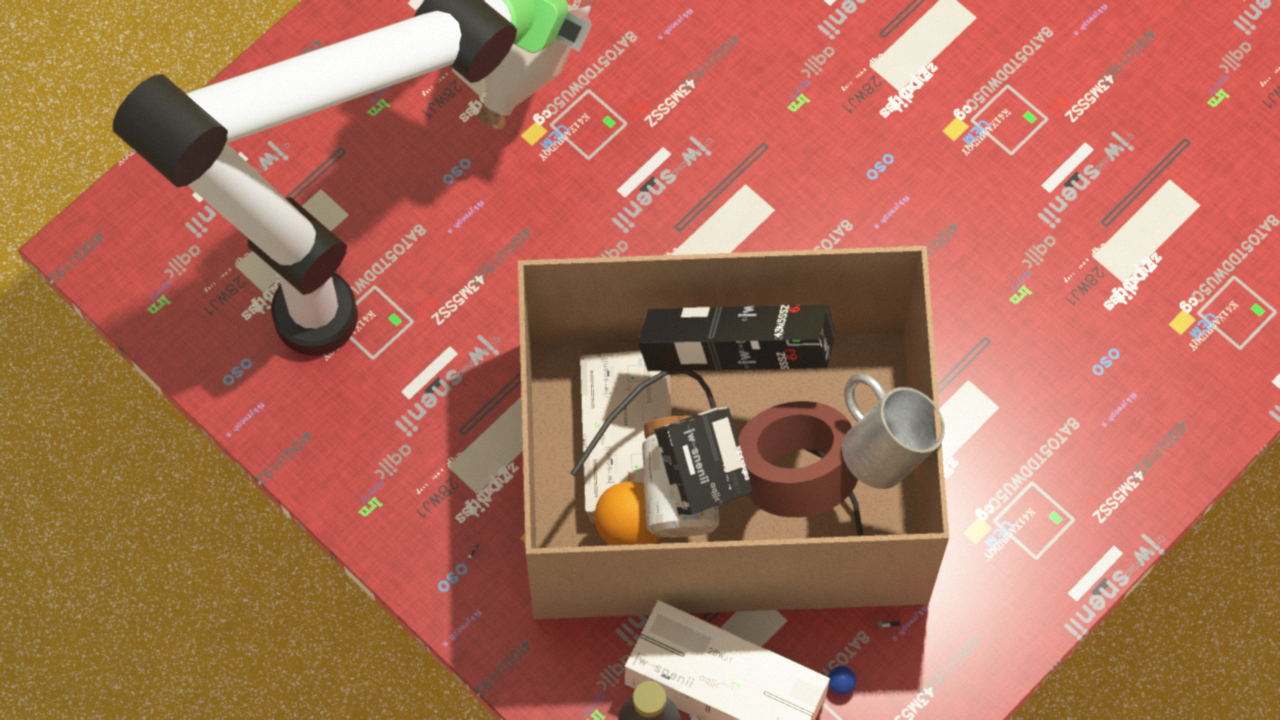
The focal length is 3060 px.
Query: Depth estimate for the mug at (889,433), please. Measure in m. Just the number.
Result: 2.89
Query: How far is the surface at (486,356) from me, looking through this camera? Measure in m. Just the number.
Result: 3.19
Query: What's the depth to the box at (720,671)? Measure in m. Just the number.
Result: 2.99
